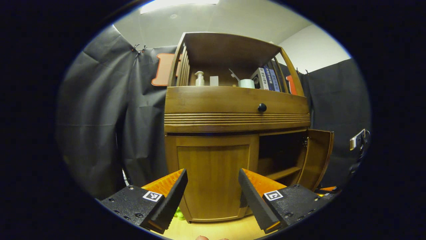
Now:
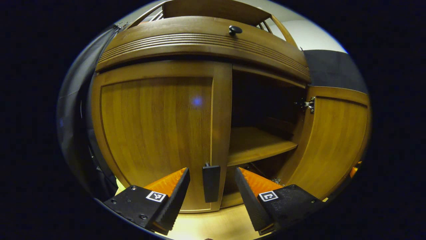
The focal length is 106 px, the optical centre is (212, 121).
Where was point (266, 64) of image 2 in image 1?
[278, 128]
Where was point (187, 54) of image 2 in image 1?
[235, 131]
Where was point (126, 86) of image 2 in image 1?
[197, 149]
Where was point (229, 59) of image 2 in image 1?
[257, 131]
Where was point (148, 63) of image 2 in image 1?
[212, 136]
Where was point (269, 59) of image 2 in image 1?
[280, 124]
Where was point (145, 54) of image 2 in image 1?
[209, 130]
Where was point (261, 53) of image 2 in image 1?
[275, 120]
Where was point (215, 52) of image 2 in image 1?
[250, 129]
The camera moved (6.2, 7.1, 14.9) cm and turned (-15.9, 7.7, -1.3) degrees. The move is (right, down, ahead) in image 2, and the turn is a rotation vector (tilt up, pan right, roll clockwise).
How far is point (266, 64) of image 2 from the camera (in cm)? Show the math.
Match in image 1: (278, 128)
Lens distortion: too large to triangulate
Estimated depth ≈ 15.8 cm
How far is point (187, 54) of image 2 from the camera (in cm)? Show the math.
Match in image 1: (235, 131)
Lens distortion: too large to triangulate
Estimated depth ≈ 12.9 cm
